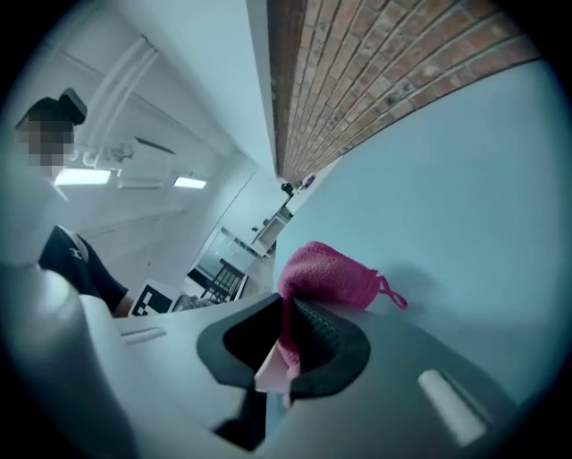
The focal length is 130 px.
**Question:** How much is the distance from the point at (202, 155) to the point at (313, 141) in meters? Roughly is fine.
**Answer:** About 3.3 metres

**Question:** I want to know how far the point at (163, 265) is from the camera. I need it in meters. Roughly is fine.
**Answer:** About 3.1 metres

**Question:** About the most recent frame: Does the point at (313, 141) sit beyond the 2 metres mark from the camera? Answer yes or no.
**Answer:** No

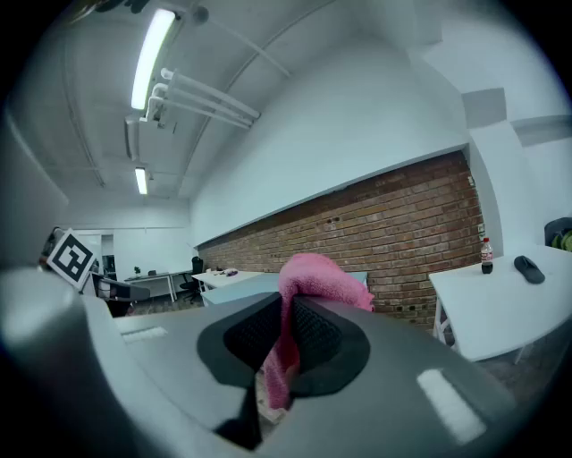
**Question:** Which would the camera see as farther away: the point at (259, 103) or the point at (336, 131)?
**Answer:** The point at (259, 103)

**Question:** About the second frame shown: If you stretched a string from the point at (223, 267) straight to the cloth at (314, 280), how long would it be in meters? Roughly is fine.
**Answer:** About 2.9 metres

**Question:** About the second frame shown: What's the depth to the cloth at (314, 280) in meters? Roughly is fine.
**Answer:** About 0.1 metres

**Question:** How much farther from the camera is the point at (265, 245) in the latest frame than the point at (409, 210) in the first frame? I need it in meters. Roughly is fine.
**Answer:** 1.5 metres

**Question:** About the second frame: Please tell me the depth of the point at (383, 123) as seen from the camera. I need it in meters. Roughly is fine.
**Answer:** About 0.7 metres

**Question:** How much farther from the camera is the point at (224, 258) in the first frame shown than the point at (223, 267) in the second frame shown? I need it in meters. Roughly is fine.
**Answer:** 2.1 metres

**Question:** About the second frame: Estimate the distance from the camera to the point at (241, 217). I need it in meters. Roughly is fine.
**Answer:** About 1.8 metres

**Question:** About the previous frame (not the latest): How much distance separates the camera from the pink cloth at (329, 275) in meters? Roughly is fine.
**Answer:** About 0.1 metres

